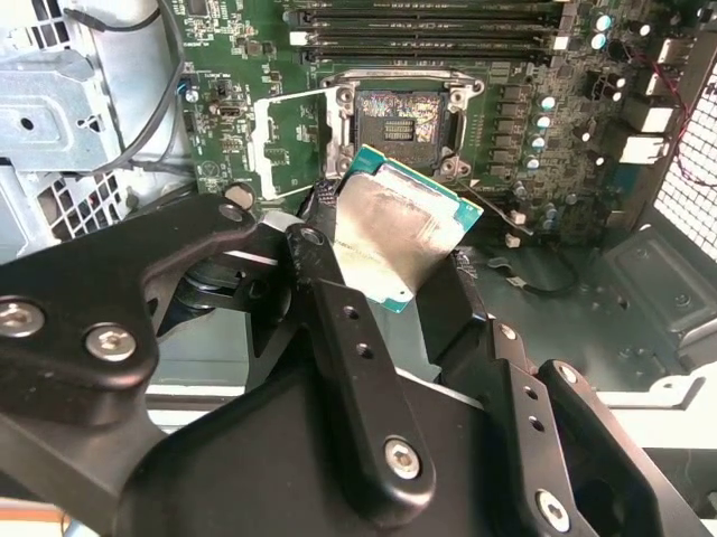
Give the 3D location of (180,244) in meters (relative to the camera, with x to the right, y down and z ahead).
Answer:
(-0.034, -0.004, 0.086)

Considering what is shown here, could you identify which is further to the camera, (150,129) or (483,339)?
(150,129)

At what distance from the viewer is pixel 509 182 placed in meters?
0.315

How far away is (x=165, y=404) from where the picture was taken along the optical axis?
23.0 cm

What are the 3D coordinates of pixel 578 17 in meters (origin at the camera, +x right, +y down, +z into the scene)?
(0.128, -0.144, 0.253)

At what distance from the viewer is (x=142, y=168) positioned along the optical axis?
328 millimetres

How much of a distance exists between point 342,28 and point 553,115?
0.146 meters

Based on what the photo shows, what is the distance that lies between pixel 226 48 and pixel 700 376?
0.315 metres

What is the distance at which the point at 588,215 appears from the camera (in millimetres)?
329

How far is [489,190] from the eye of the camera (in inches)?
12.55

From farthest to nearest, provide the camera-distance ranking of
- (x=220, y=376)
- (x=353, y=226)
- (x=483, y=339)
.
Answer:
1. (x=220, y=376)
2. (x=353, y=226)
3. (x=483, y=339)

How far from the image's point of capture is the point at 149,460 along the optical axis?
0.056 metres

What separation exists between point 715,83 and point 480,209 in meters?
0.197

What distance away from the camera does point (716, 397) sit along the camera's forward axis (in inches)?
8.77

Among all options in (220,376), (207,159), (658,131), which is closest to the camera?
(220,376)

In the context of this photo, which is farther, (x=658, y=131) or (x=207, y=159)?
(x=207, y=159)

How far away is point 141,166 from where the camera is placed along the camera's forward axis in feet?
1.067

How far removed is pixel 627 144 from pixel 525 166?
6.0 cm

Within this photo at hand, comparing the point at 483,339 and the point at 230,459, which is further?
the point at 483,339

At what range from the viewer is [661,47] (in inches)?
9.84

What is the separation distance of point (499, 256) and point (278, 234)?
25.7 cm

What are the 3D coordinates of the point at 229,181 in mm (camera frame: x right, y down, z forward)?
(-91, -61, 319)

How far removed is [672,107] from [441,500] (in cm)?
28.6
